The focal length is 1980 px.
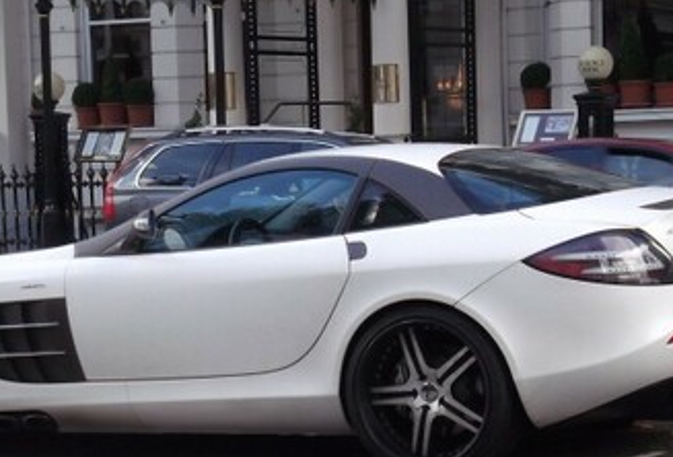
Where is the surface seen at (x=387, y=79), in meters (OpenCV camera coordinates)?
(0.58, -1.68, 22.35)

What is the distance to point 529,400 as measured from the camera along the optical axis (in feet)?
27.2

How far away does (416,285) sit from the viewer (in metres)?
8.44

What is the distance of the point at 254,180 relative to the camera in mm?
9177

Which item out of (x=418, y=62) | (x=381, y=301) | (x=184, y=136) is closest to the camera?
(x=381, y=301)

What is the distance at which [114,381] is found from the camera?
9.12 m

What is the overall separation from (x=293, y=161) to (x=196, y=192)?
493mm

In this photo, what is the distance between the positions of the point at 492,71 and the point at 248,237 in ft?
50.3

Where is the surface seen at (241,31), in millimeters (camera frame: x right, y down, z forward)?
(-1171, -2429, 24438)

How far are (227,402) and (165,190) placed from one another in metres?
7.71

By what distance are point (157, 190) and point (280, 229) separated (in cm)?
760

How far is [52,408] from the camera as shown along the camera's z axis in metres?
9.28

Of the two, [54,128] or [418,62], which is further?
[418,62]

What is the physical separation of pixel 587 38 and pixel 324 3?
3.73m

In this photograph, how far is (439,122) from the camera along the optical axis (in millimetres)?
24769

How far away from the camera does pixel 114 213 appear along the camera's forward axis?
16.6m

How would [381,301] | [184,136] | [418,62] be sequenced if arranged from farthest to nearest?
1. [418,62]
2. [184,136]
3. [381,301]

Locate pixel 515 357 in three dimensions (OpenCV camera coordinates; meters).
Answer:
(0.75, 0.54, 8.26)

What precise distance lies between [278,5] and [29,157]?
13.7ft

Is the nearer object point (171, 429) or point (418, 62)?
point (171, 429)

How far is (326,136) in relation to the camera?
16118 millimetres

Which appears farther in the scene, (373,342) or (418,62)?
(418,62)

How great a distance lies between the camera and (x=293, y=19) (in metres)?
25.4
